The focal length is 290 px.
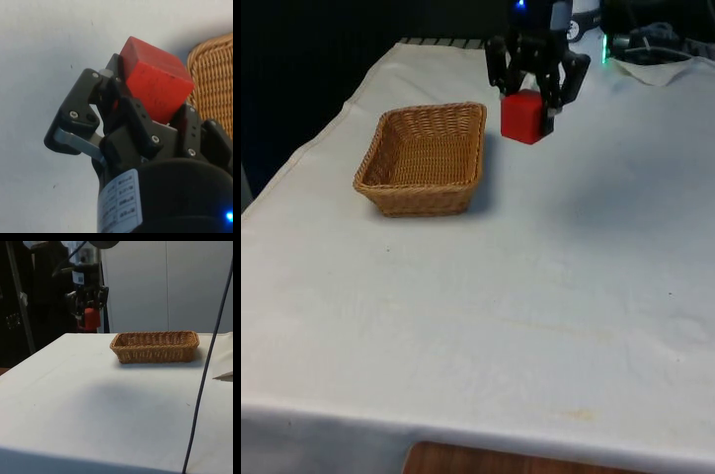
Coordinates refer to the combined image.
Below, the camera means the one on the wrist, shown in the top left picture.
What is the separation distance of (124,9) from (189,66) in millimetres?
113

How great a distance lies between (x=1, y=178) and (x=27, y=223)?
0.448ft

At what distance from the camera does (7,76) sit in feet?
1.390

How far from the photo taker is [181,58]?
43.6 centimetres

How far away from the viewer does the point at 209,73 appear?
0.441 meters

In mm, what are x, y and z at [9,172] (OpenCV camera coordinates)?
(-191, 100, 526)

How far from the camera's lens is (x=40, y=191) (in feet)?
1.843

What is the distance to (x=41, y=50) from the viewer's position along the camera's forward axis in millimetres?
408

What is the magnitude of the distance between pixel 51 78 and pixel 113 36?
109mm

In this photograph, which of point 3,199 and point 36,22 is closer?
point 36,22

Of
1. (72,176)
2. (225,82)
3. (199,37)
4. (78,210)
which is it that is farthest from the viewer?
(78,210)

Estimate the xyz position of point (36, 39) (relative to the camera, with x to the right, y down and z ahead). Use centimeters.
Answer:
(-10.8, -10.4, 39.9)

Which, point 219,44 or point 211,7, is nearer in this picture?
point 219,44

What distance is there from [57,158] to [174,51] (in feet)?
0.873

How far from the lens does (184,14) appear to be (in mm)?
401

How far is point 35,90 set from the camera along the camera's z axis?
1.446 ft

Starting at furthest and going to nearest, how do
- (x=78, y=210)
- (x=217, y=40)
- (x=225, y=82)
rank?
1. (x=78, y=210)
2. (x=225, y=82)
3. (x=217, y=40)

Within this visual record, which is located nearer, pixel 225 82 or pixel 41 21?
pixel 41 21

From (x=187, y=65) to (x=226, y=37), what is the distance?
0.053 metres

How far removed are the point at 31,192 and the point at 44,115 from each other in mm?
180

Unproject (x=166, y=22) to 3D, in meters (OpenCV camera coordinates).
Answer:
(0.067, -0.126, 0.405)

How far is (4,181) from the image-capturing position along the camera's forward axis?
0.538 meters

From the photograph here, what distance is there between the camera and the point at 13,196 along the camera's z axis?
56.2cm
